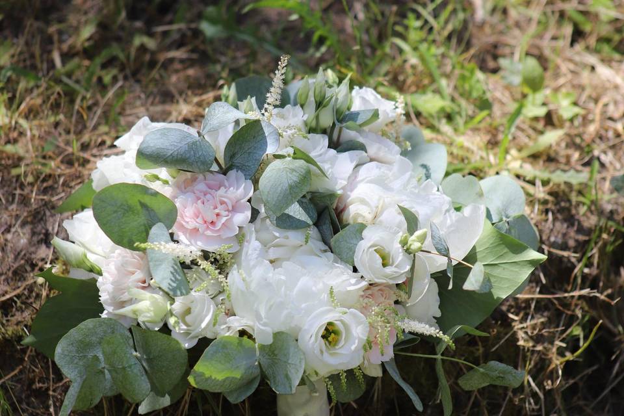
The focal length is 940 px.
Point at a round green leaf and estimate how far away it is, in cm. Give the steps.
Location: (131, 212)
Endpoints: (93, 212), (177, 212)
Apparent size = 177 − 93 = 84 px
Real size ≈ 5.1 cm
Distance from the camera = focal length × real size ÷ apparent size = 940 × 5.1 ÷ 84 = 57.1 cm
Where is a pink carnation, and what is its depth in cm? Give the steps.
Location: (211, 208)
Endpoints: (179, 240), (244, 175)
Apparent size = √((244 − 179)² + (240 − 175)²) = 92 px
Real size ≈ 5.5 cm
Distance from the camera = focal length × real size ÷ apparent size = 940 × 5.5 ÷ 92 = 56.2 cm
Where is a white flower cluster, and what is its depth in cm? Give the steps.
Location: (288, 259)
Endpoints: (80, 246), (480, 230)
Apparent size = √((480 − 80)² + (246 − 230)²) = 400 px
Real size ≈ 24.1 cm
Distance from the camera = focal length × real size ÷ apparent size = 940 × 24.1 ÷ 400 = 56.6 cm
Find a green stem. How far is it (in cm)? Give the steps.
Location: (437, 357)
Endpoints: (394, 352), (478, 366)
Apparent size = √((478 − 394)² + (366 − 352)²) = 85 px
Real size ≈ 5.2 cm
Distance from the camera = focal length × real size ÷ apparent size = 940 × 5.2 ÷ 85 = 57.5 cm
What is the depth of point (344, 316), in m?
0.536
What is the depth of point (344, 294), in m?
0.553
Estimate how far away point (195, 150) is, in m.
0.566
